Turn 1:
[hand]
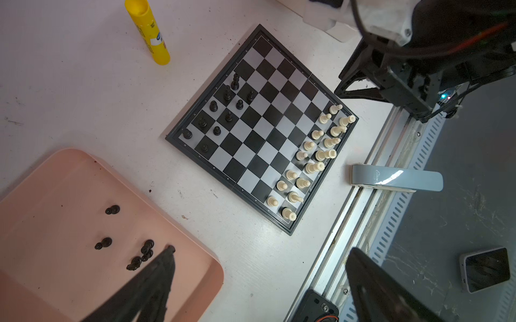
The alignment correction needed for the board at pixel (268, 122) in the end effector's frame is 0.018 m to the right and 0.000 m up.
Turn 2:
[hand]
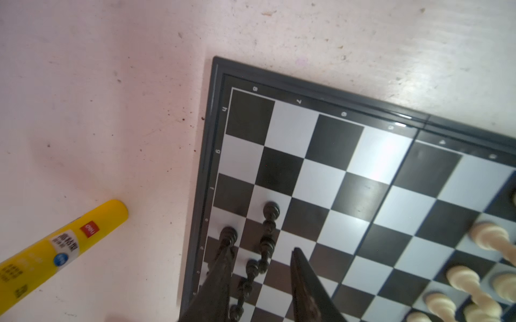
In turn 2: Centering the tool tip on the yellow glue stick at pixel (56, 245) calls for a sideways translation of 0.144 m to the left.
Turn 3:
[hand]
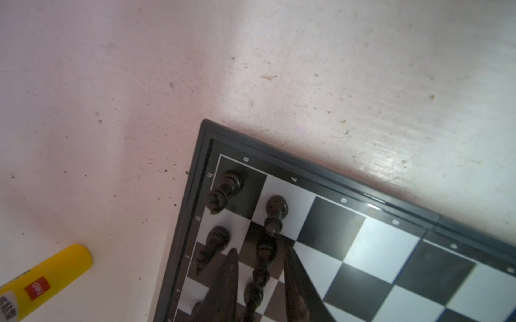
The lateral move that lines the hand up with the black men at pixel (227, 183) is 0.016 m to the left.
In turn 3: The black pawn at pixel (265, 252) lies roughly 0.008 m from the fingertips.
